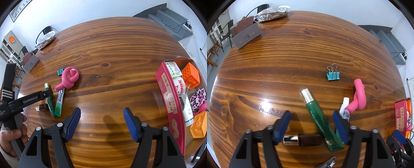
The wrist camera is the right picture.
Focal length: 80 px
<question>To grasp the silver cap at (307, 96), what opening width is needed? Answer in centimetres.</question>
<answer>1.5</answer>
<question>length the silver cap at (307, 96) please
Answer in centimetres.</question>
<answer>2.3</answer>
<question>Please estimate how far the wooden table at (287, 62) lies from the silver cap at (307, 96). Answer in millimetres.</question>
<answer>93</answer>
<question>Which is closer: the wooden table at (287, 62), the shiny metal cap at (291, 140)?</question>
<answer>shiny metal cap</answer>
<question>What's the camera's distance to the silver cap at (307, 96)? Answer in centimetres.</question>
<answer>12.7</answer>
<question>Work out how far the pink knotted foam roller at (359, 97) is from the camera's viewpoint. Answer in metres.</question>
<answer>0.122</answer>
